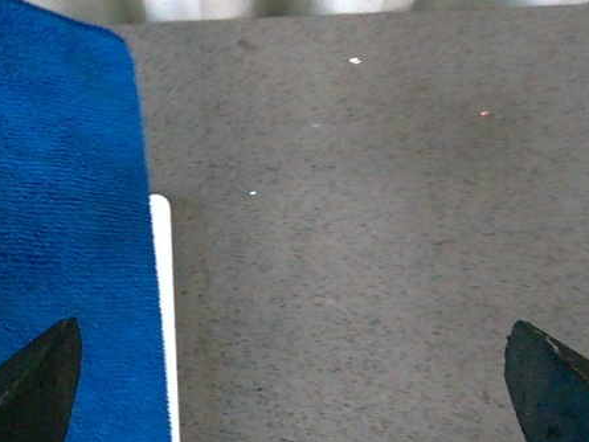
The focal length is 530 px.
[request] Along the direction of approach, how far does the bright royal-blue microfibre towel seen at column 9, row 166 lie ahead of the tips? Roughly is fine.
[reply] The along-axis distance from the fingertips to the bright royal-blue microfibre towel works out to 5 inches.
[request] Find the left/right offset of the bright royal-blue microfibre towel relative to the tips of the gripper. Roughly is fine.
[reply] Relative to the jaws, the side-to-side position of the bright royal-blue microfibre towel is 4 inches left.
